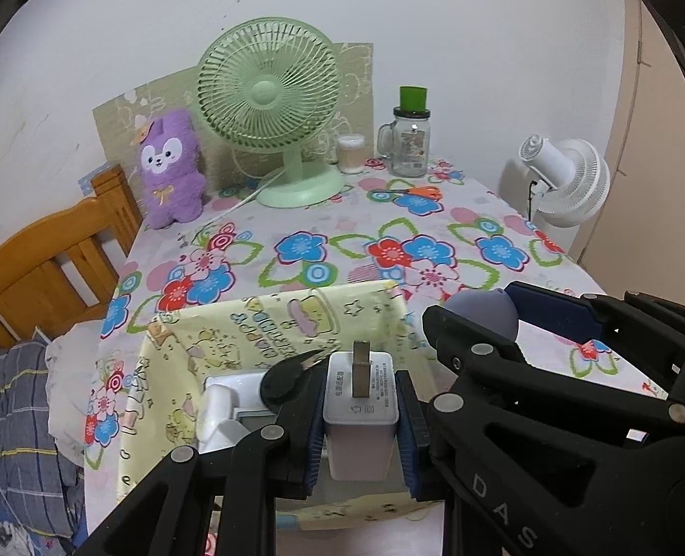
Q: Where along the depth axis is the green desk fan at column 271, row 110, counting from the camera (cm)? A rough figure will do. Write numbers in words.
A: Thirty-five centimetres.
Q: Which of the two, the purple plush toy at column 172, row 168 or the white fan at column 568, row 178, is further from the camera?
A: The white fan.
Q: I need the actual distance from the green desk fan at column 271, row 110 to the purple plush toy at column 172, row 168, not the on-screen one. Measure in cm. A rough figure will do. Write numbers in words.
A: Twenty-three centimetres.
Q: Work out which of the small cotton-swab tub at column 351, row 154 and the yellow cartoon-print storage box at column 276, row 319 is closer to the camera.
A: The yellow cartoon-print storage box.
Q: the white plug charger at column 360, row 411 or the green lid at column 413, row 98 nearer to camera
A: The white plug charger.
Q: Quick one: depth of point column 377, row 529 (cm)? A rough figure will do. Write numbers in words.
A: Sixteen centimetres.
